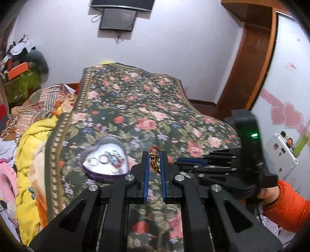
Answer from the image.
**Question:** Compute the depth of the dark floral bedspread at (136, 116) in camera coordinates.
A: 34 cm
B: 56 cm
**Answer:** A

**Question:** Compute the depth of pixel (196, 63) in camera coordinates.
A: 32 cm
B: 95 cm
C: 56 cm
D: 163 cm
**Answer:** D

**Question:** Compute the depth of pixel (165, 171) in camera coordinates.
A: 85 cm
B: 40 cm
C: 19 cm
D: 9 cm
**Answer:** D

